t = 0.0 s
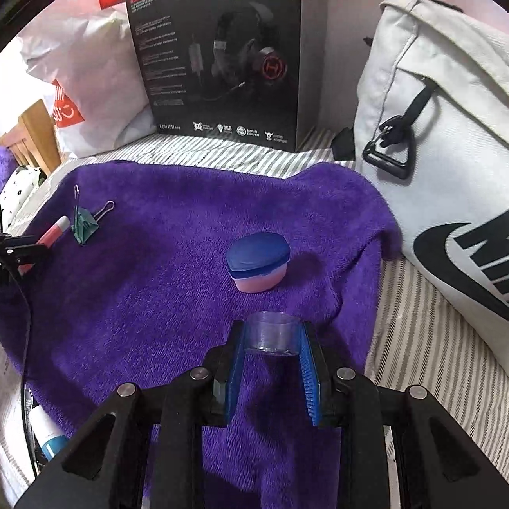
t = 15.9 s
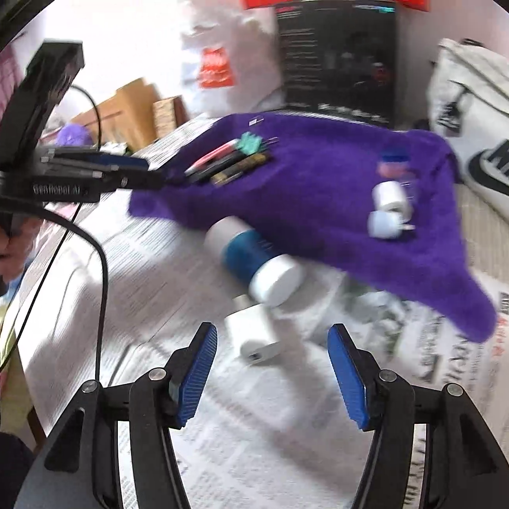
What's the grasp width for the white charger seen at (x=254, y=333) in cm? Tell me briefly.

2.8 centimeters or so.

